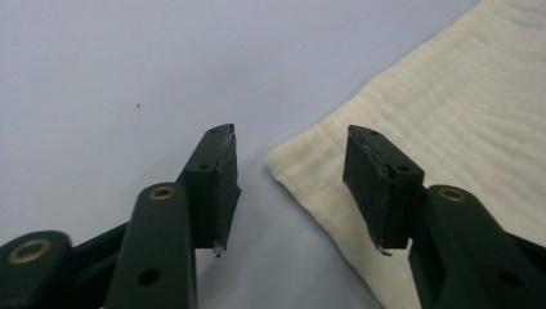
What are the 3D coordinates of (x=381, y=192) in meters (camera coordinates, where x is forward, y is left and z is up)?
(0.077, -0.030, -0.010)

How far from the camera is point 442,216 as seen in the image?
6.3 centimetres

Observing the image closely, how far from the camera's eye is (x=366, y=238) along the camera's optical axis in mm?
111

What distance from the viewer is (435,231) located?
6.3cm

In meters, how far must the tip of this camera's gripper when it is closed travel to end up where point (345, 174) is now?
0.022

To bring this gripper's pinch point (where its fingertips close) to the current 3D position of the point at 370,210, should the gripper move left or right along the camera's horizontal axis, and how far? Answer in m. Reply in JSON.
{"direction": "right", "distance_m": 0.019}

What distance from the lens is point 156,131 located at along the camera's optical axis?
0.421 ft

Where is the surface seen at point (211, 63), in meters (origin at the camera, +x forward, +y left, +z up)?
(0.147, 0.032, 0.048)

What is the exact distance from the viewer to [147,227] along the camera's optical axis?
6.1cm

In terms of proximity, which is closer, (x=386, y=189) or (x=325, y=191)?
(x=386, y=189)

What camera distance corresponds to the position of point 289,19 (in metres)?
0.163

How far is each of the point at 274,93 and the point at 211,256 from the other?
0.081 m

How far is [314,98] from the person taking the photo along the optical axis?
140mm

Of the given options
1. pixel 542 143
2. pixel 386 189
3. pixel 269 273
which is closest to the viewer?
pixel 386 189

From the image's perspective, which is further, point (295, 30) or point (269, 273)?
point (295, 30)

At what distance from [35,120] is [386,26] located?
190 mm

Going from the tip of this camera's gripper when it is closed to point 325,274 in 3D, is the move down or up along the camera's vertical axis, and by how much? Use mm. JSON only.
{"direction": "down", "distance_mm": 43}

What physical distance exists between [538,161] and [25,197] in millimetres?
222

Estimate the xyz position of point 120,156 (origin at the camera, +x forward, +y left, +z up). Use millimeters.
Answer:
(122, 67, -1)

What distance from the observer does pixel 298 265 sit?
106 mm

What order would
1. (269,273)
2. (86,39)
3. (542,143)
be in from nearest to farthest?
(269,273) → (542,143) → (86,39)

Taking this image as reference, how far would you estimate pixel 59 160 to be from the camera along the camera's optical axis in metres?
0.120

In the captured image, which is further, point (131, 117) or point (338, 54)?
point (338, 54)

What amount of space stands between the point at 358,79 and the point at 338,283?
10.0 centimetres

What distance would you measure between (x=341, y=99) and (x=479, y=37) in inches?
3.83

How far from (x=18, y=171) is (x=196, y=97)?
0.081 metres

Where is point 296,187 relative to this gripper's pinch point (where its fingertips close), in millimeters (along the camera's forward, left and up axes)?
(8, 0, -12)
